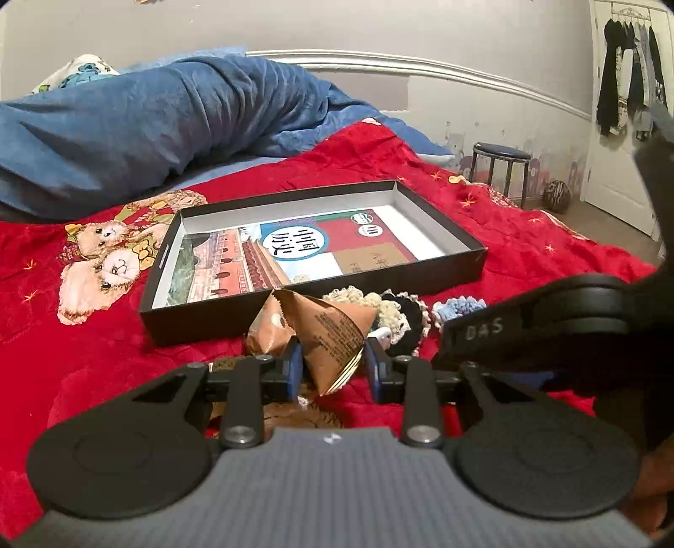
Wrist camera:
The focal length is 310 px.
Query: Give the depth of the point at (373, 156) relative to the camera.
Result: 25.9 inches
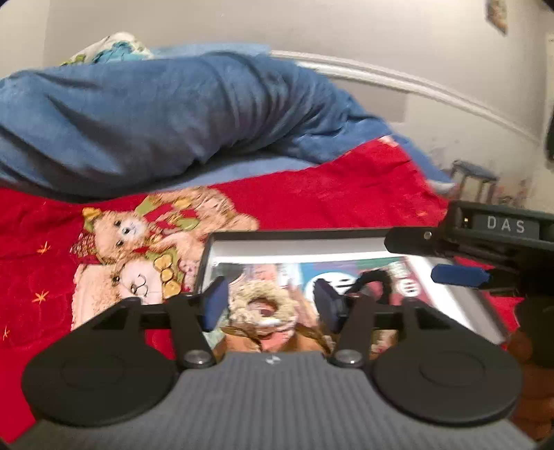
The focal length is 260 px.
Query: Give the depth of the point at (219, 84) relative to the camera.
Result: 18.7 inches
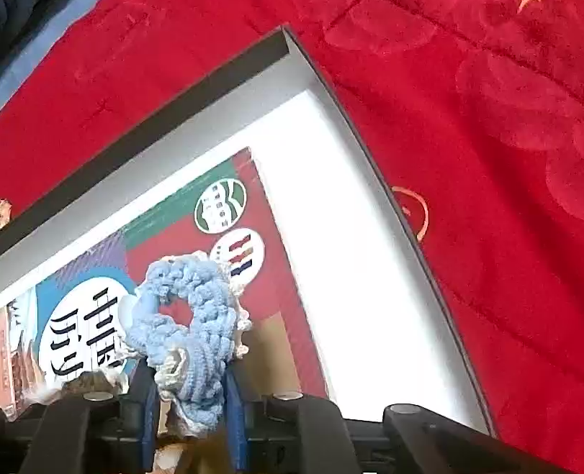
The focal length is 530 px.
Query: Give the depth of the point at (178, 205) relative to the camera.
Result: 10.5 inches
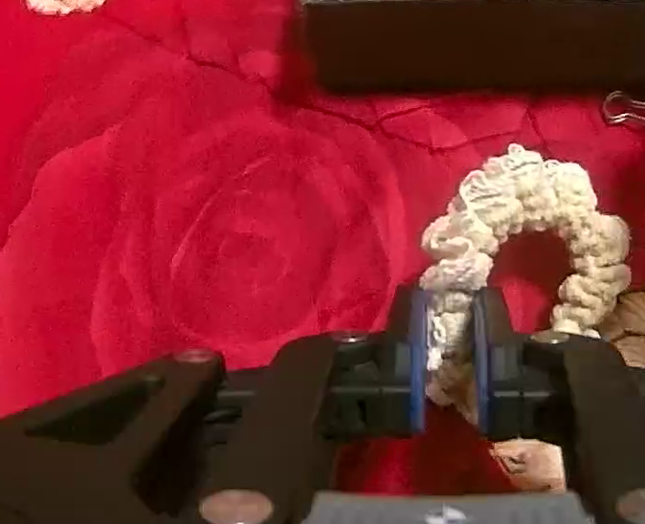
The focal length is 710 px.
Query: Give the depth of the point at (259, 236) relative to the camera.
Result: 8.0 inches
